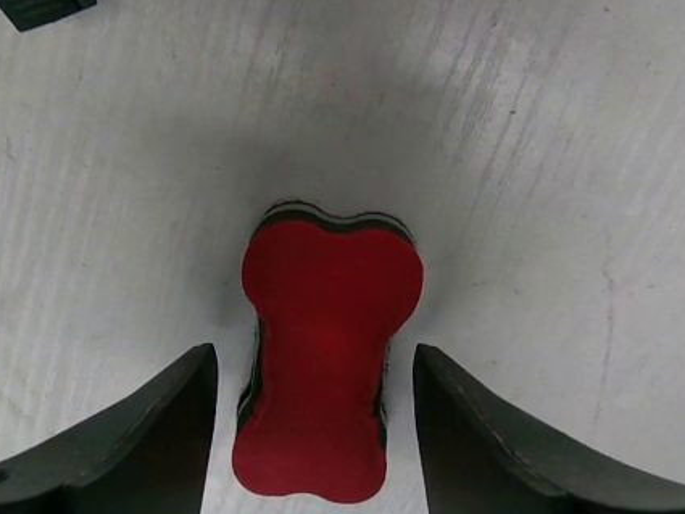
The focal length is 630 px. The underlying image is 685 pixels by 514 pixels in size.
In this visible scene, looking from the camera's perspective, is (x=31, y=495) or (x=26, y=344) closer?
(x=31, y=495)

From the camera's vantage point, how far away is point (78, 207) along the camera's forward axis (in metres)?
0.15

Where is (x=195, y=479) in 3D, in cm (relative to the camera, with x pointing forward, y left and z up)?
(12.2, 2.9, -4.4)

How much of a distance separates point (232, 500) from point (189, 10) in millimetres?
129

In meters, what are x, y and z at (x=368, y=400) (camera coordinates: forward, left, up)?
(0.143, -0.006, -0.033)

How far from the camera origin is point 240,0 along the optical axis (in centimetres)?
13.2

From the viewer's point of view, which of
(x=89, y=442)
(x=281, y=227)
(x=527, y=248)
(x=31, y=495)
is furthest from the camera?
(x=527, y=248)

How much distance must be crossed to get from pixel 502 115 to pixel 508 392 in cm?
7.1

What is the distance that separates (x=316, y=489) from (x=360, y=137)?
85mm

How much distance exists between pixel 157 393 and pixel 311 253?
42 millimetres

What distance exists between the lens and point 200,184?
0.476 ft

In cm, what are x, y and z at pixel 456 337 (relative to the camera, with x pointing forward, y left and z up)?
(15.9, -2.9, -2.0)

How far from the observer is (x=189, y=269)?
15.2 cm

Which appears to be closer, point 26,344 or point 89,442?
point 89,442

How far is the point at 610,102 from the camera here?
14.0cm

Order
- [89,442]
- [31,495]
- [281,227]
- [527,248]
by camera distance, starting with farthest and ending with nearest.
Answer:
[527,248]
[281,227]
[89,442]
[31,495]

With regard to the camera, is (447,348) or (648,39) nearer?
(648,39)

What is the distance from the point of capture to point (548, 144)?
0.14 m

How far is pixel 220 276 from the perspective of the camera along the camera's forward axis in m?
0.15

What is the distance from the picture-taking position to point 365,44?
0.443ft

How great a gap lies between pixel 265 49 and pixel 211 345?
0.07 meters

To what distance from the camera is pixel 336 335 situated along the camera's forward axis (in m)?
0.14
